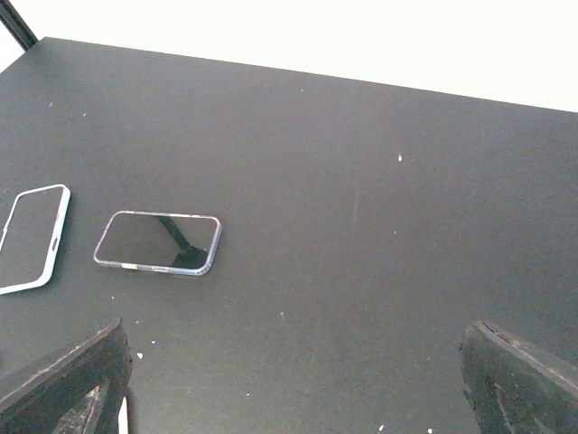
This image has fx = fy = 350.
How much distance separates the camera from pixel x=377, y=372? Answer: Depth: 12.9 inches.
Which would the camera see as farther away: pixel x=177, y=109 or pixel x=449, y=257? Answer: That's pixel x=177, y=109.
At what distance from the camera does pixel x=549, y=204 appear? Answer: About 15.7 inches.
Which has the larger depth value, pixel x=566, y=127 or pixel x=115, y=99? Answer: It's pixel x=115, y=99.
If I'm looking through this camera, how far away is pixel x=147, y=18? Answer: Approximately 24.5 inches.
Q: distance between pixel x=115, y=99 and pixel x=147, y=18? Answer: 6.2 inches
